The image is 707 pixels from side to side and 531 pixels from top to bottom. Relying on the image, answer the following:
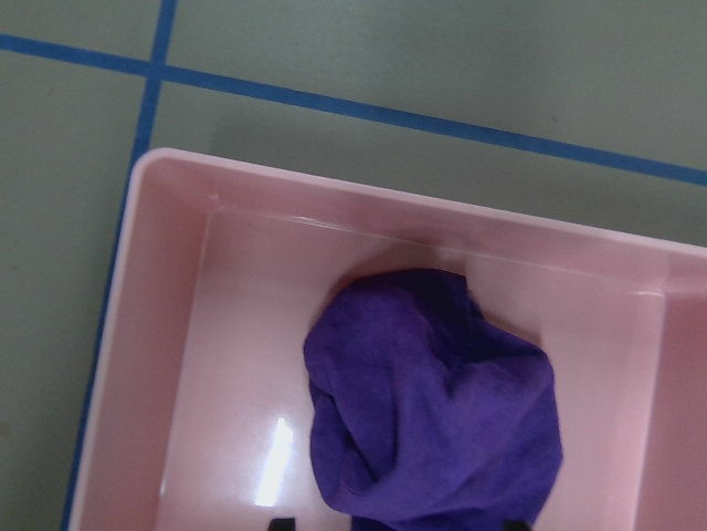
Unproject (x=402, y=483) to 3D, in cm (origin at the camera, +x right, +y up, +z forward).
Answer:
(2.4, -11.1, 25.9)

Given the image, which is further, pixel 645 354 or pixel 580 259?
pixel 645 354

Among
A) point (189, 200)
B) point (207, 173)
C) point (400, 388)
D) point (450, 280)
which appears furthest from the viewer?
point (450, 280)

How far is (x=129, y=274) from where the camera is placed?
22.9 centimetres

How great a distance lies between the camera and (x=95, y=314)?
0.325 meters

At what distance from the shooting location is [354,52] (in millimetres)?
337

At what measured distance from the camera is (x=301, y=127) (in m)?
0.334

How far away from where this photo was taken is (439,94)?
339mm

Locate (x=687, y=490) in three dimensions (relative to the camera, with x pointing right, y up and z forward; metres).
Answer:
(0.196, -0.134, 0.299)

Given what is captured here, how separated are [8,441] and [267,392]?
0.166m

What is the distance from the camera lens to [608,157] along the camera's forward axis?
1.125 feet

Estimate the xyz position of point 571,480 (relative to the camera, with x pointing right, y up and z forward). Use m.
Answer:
(0.141, -0.141, 0.332)

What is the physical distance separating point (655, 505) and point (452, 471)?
159 mm

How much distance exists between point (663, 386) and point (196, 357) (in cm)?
30.1

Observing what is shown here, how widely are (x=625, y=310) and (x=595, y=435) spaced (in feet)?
0.277

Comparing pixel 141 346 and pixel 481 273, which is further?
pixel 481 273

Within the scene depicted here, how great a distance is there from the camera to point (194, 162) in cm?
22.7

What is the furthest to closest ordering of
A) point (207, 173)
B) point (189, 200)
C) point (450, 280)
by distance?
point (450, 280)
point (189, 200)
point (207, 173)

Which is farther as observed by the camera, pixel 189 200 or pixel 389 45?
pixel 389 45

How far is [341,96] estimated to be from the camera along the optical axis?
336 millimetres

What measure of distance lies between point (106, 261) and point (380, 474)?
213mm

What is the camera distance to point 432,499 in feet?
0.867

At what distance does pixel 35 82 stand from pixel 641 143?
15.76 inches
